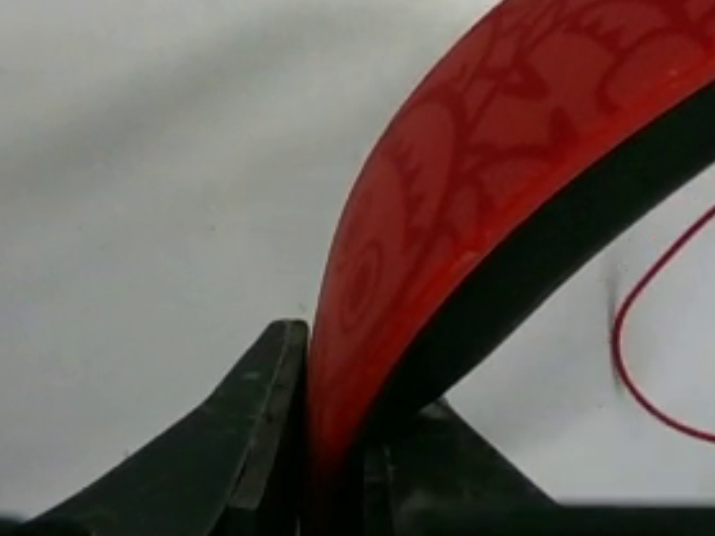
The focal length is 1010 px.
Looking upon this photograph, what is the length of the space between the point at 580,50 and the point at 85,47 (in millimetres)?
289

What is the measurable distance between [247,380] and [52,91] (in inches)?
10.43

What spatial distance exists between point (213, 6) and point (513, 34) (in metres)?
0.269

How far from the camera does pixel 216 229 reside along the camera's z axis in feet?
1.209

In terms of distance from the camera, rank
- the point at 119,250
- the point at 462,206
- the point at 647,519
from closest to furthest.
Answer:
the point at 647,519, the point at 462,206, the point at 119,250

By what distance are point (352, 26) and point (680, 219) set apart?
0.149 meters

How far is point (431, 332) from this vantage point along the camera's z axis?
9.4cm

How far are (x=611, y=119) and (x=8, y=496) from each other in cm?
34.8

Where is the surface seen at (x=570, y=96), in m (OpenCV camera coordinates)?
(0.019, -0.016, 0.089)

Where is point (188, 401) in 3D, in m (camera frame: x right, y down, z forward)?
(-0.065, 0.050, 0.382)

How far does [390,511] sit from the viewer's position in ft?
0.257

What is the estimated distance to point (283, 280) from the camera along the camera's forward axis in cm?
37.6

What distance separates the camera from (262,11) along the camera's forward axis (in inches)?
13.94

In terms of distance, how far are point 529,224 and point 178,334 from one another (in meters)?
0.300

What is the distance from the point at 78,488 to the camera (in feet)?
1.258

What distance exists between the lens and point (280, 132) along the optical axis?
36.4 centimetres

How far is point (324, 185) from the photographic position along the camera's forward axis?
370mm

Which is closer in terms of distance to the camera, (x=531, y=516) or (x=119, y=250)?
(x=531, y=516)

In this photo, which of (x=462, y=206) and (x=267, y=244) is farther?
(x=267, y=244)

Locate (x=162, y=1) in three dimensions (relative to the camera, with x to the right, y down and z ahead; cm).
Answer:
(-6.9, -9.5, 34.9)

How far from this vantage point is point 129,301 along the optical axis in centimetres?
37.1

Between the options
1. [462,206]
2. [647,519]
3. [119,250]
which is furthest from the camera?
[119,250]
